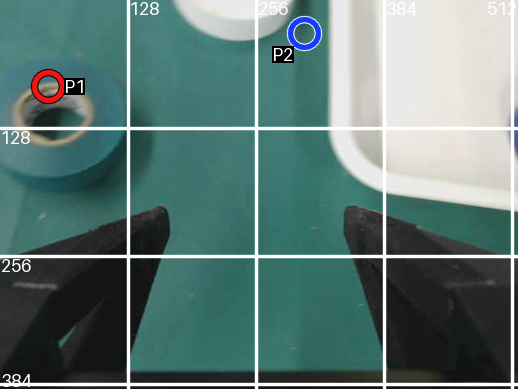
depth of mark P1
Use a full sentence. From the lens, mark P1 is about 27.0 cm away.
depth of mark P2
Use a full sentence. The depth of mark P2 is 33.1 cm.
